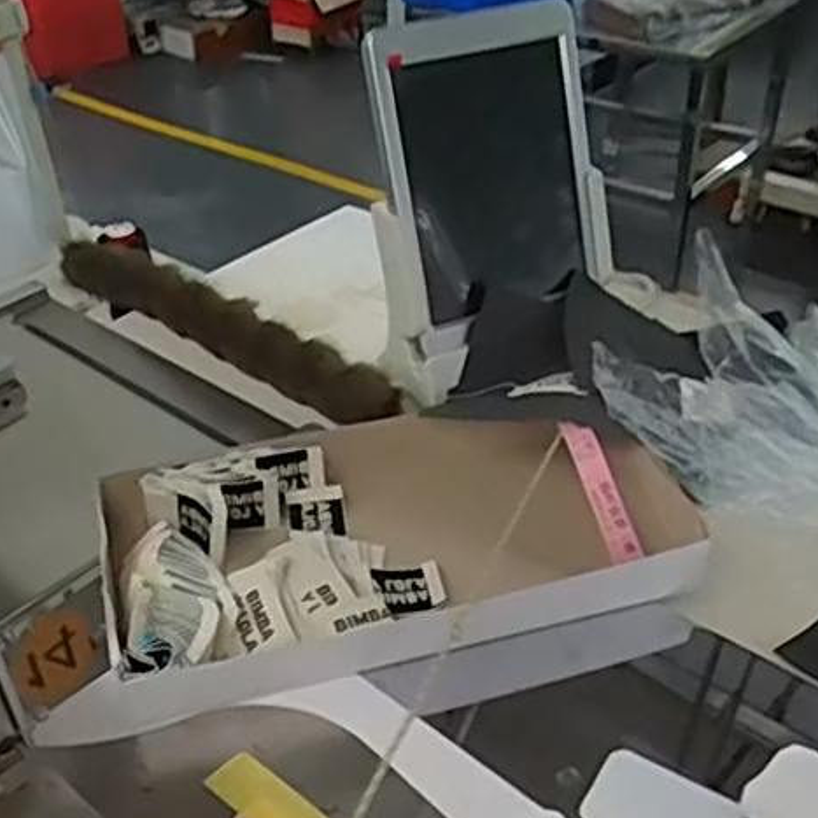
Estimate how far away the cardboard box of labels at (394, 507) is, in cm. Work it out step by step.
Endpoints: (101, 597), (703, 532)
Physical size ≈ 33.5 cm
Size in pixels = √((703 − 101)² + (597 − 532)²) = 605 px
Focal length ≈ 1020 px
Depth = focal length × physical size ÷ size in pixels = 1020 × 33.5 ÷ 605 = 56.5 cm
